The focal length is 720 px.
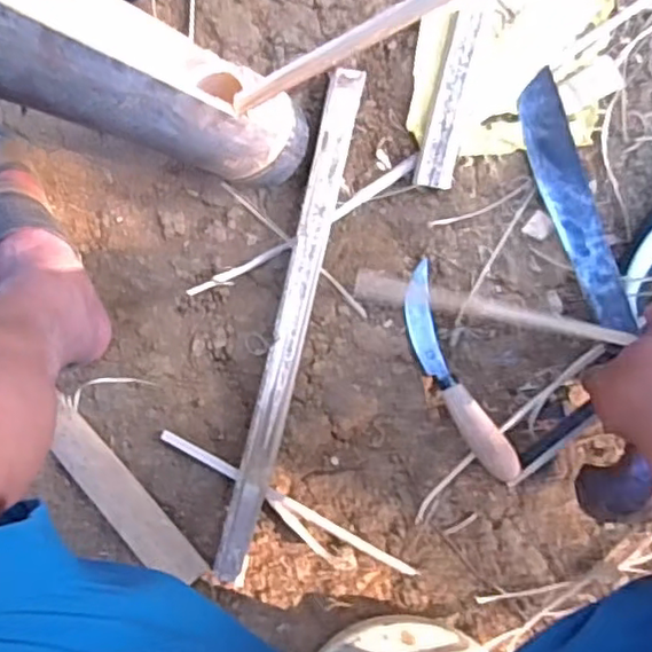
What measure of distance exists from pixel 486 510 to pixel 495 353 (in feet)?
0.468

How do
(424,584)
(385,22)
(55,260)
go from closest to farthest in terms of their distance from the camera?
(385,22) → (55,260) → (424,584)

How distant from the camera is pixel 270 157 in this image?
2.022 feet

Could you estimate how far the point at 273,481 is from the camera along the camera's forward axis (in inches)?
27.44

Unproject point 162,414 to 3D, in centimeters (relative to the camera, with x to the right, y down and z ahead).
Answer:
(-16.7, 8.7, 70.0)

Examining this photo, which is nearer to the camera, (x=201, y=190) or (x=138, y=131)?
(x=138, y=131)

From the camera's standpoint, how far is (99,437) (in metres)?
0.694

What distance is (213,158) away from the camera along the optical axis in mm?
573

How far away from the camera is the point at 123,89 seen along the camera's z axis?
0.435 metres

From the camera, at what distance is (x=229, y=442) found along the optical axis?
70.1 centimetres

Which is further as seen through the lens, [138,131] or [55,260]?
[55,260]

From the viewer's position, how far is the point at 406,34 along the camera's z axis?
67.9 centimetres

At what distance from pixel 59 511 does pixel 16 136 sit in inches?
15.08

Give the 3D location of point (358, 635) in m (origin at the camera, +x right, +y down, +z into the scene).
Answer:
(0.022, 0.274, 0.666)

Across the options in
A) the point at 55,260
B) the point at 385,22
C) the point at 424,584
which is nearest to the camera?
the point at 385,22

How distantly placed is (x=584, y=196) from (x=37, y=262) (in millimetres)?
484

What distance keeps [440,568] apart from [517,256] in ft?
0.961

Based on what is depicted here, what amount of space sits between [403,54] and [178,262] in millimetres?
294

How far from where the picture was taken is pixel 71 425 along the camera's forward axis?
0.685 metres

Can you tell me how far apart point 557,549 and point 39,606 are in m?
0.493

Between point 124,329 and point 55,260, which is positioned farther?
point 124,329

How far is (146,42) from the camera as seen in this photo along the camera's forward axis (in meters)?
0.499

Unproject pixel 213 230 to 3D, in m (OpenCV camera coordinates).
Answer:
(-0.115, -0.095, 0.698)
